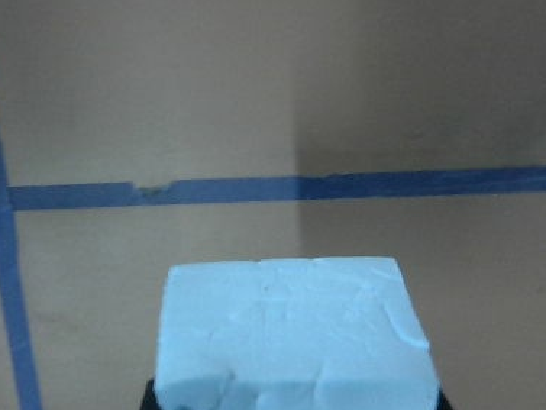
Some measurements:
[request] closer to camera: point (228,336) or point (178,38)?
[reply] point (228,336)
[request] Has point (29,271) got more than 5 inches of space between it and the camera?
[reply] Yes.
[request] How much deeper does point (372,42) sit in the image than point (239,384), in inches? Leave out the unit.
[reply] 4.2
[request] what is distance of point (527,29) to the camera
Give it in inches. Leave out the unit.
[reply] 9.1
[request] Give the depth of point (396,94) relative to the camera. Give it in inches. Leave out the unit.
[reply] 9.5
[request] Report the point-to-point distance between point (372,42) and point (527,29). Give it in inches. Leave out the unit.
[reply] 2.1
